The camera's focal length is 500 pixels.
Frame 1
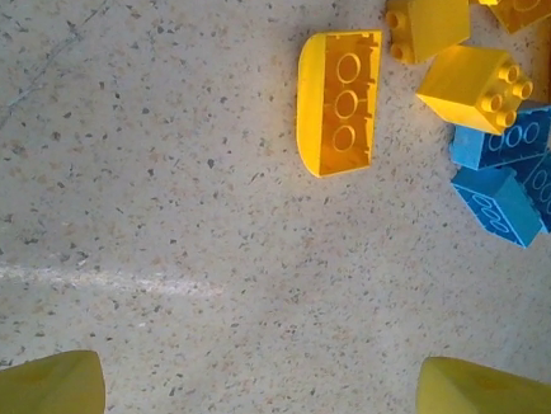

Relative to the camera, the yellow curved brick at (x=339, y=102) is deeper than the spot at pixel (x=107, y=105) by 0.032 m.
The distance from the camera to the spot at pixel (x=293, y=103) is 0.234 m.
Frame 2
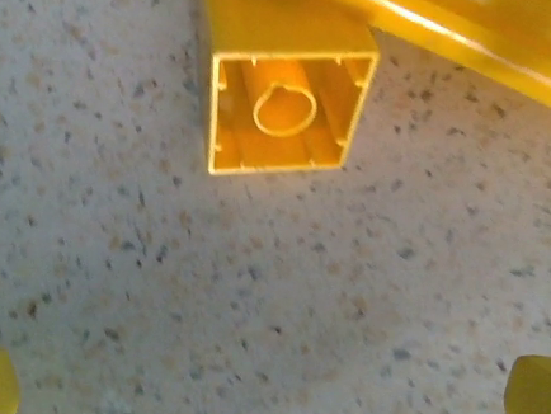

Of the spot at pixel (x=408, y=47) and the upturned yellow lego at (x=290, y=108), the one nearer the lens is the upturned yellow lego at (x=290, y=108).
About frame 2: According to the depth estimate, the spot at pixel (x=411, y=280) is 0.130 m from the camera.
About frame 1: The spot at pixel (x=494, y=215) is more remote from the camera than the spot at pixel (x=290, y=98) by 0.089 m.
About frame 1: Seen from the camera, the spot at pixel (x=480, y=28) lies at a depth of 0.280 m.
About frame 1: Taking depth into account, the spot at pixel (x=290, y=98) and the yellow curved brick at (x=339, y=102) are 0.024 m apart.
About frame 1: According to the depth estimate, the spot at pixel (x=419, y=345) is 0.362 m from the camera.
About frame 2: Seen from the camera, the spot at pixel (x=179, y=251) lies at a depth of 0.117 m.
